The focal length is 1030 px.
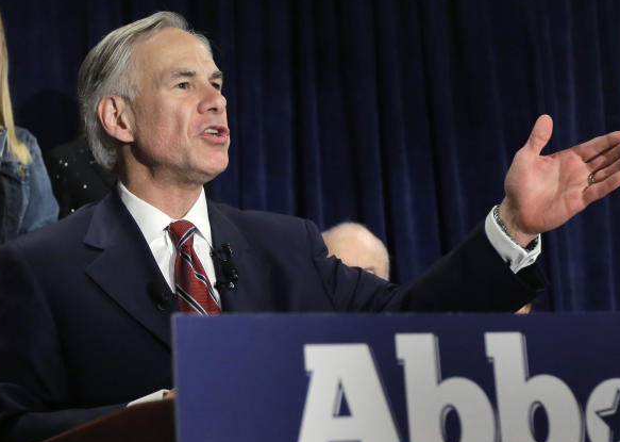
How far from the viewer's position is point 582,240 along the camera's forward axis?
4.18 metres

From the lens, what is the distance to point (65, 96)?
320cm

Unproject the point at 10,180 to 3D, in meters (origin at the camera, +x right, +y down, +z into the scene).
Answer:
(-0.69, -0.09, 2.35)

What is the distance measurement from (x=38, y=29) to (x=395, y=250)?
1482mm

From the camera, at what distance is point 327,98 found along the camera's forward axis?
3.77 meters

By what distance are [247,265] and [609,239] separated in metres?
2.94

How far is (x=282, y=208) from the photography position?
3.61 meters

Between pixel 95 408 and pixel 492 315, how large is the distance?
0.67m

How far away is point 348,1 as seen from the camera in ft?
12.5

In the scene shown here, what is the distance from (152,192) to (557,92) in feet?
9.11

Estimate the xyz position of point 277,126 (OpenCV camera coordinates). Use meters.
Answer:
(-0.12, -0.34, 3.65)

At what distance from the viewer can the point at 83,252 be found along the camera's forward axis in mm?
1546

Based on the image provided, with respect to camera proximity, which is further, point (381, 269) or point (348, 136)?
point (348, 136)

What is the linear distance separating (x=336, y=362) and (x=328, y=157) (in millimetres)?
3011

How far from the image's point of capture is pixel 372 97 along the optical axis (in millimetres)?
3803

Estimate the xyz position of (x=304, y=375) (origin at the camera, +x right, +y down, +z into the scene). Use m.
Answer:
(0.00, 0.11, 0.75)

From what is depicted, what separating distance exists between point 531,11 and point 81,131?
2.02m

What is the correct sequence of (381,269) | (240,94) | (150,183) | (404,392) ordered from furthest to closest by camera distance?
(240,94)
(381,269)
(150,183)
(404,392)

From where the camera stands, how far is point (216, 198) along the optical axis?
11.3ft

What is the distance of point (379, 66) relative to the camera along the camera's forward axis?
3.88 metres

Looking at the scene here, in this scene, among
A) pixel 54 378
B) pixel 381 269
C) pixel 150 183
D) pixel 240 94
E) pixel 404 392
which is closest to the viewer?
pixel 404 392

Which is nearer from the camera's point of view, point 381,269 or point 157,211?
point 157,211

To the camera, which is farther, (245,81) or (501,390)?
(245,81)
